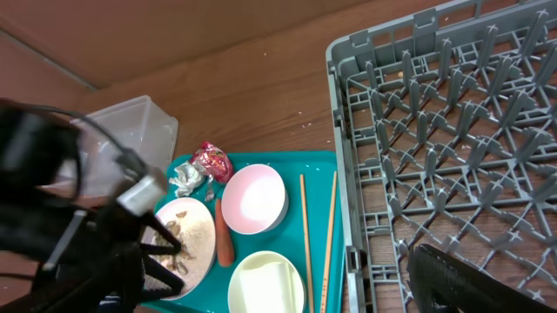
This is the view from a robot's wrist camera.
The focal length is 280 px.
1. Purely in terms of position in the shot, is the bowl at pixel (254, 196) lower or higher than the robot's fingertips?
In the shot, the bowl at pixel (254, 196) appears higher than the robot's fingertips.
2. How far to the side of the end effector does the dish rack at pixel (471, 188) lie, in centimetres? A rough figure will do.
26 centimetres to the right, more or less.
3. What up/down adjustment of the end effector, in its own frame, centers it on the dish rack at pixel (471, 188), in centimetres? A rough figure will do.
For the arm to point straight at the dish rack at pixel (471, 188), its up/down shift in the tool frame is 12 centimetres down.
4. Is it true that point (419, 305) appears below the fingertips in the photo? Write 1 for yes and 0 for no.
1.
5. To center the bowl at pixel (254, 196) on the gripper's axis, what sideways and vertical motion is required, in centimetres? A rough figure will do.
The in-plane displacement from the gripper axis to the bowl at pixel (254, 196) amounts to 4 centimetres to the left and 21 centimetres down.
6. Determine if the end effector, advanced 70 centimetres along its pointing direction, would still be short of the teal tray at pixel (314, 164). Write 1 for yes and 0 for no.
0
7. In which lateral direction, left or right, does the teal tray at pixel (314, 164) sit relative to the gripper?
Pretty sure it's right.
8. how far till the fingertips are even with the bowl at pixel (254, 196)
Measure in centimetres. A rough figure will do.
Something like 36 centimetres.
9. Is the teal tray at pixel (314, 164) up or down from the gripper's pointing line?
For pointing at the teal tray at pixel (314, 164), the required vertical shift in the end effector's frame is down.
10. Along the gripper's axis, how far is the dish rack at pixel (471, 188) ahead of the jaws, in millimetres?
Approx. 251 millimetres.
